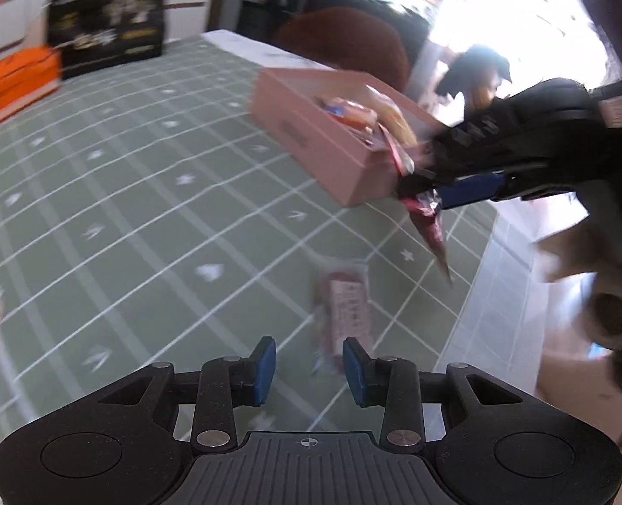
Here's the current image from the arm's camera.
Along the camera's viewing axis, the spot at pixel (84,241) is 20.5 cm out.
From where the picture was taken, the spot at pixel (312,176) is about 33.0 cm away.
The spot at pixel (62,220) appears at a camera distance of 20.9 cm.
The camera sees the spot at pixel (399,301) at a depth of 25.2 cm.
